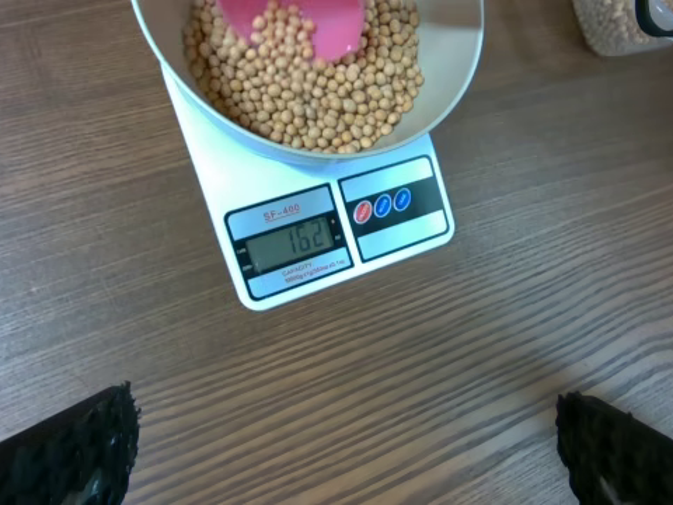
Going by the picture from the wrist, should the gripper shift up or shift down to point at the pink scoop?
Answer:
Up
What is the lateral distance, with direction, from the gripper tips to the scale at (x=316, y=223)?
Answer:
Left 2.7 centimeters
Gripper vs the bowl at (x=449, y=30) in the camera picture: move up or move down to point straight at it?
Answer:
Up
Do we move right or left to line up with the pink scoop?
Answer:
Left
Compute the depth of the scale in camera coordinates.
Answer:
Around 28.5 centimeters
What is the depth value of the bowl?
Answer:
Around 25.1 centimeters
how far left-right is the bowl relative to the hand
Answer:
Right 5.0 centimeters
How much further along its pointing direction must the tool tip go to reach the level of the pink scoop?
Answer:
Around 21.2 centimeters
